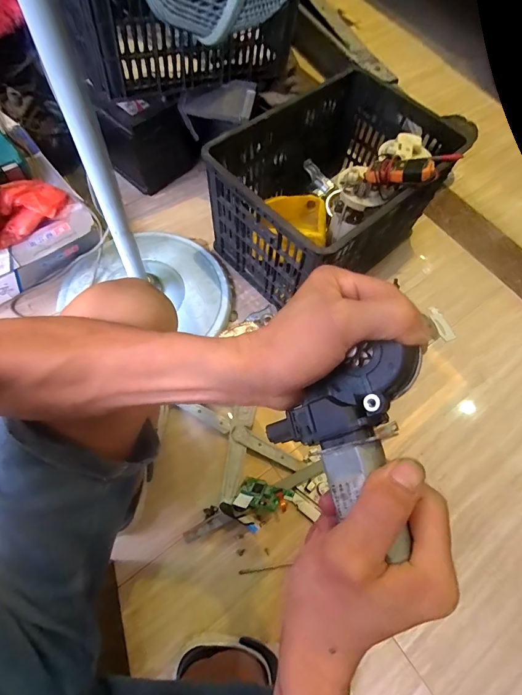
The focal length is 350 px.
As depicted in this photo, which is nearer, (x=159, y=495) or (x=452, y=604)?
(x=452, y=604)

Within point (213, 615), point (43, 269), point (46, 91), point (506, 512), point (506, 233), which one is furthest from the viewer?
point (506, 233)

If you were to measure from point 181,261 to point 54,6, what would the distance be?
46.2cm

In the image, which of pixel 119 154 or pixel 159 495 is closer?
pixel 159 495

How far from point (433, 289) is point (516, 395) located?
309mm

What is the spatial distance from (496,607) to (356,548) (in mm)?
692

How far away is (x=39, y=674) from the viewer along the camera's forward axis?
304mm

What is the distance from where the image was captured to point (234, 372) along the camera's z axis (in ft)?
0.71

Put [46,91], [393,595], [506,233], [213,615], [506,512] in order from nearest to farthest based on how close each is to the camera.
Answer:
[393,595], [213,615], [506,512], [46,91], [506,233]

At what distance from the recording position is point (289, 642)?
0.621 feet

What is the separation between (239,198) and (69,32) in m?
0.38

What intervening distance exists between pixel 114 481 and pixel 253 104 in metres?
0.85

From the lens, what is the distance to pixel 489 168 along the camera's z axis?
1.08 m

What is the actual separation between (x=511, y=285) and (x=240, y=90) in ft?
2.72

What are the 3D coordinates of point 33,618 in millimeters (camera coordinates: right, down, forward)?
(-212, 253, 322)

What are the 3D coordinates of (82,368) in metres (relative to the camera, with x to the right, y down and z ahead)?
(-0.121, 0.014, 0.233)

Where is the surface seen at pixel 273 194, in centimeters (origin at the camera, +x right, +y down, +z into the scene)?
(3.2, -40.5, 91.3)

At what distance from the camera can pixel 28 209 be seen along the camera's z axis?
0.71 metres

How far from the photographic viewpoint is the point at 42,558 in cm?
31.8

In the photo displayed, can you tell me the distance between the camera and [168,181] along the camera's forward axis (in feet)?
3.33

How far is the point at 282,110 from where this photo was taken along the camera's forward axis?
734 mm

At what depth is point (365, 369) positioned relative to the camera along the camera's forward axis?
0.21m

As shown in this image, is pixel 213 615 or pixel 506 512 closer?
pixel 213 615
